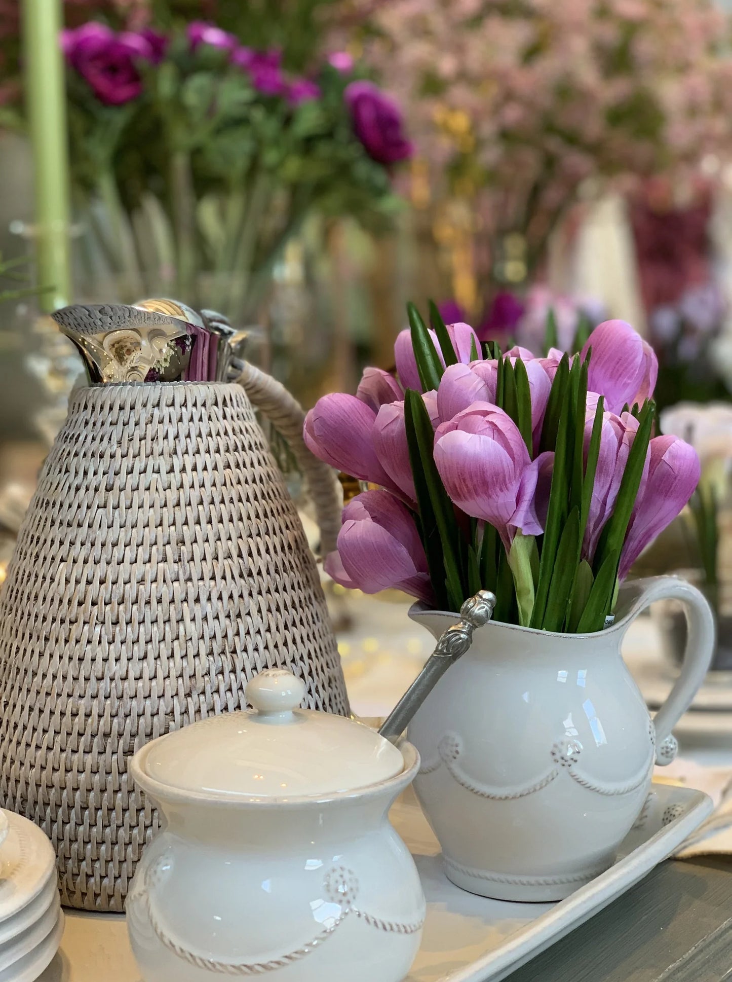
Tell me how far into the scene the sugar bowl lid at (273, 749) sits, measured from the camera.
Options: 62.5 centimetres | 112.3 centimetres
62.5 centimetres
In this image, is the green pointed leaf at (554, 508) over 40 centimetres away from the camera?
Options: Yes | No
Yes
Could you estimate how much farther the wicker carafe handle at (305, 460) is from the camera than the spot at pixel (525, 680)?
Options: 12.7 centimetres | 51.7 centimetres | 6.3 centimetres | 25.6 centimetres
12.7 centimetres
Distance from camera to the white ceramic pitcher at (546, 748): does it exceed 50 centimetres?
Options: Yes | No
Yes
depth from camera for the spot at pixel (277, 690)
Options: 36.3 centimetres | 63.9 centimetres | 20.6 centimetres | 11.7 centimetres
63.9 centimetres
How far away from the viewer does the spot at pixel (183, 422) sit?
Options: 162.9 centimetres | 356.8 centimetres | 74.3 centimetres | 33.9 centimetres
74.3 centimetres
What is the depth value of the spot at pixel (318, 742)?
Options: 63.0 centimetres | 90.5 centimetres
63.0 centimetres
